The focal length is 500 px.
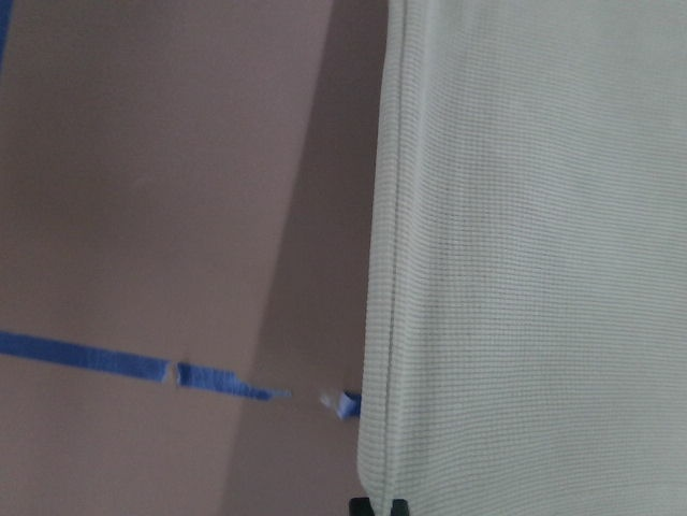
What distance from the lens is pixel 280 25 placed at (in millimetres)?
211

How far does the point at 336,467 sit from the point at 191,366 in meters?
0.078

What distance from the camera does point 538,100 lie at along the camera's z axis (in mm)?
222

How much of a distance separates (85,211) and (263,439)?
0.404 feet

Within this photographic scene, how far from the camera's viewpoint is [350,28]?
0.699 ft

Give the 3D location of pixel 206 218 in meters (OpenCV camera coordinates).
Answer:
(-0.058, -0.018, 0.212)

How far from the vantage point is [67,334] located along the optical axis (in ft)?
0.690

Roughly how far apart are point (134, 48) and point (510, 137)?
0.534ft

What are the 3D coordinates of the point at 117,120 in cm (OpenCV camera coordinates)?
(-9.4, -5.8, 20.7)

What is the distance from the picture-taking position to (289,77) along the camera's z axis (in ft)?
0.696

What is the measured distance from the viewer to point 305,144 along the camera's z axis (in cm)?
21.4

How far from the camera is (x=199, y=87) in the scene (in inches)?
8.24

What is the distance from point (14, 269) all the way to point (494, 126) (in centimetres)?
21.1

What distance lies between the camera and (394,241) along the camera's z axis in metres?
0.177

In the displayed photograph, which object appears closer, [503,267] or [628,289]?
[503,267]

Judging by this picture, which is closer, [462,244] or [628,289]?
[462,244]

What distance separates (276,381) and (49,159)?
132 millimetres

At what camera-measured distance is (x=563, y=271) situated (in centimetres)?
22.2

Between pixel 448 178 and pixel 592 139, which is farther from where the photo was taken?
pixel 592 139

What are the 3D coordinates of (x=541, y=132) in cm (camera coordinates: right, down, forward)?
(8.8, -5.7, 22.2)

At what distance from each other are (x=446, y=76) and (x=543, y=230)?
78 mm
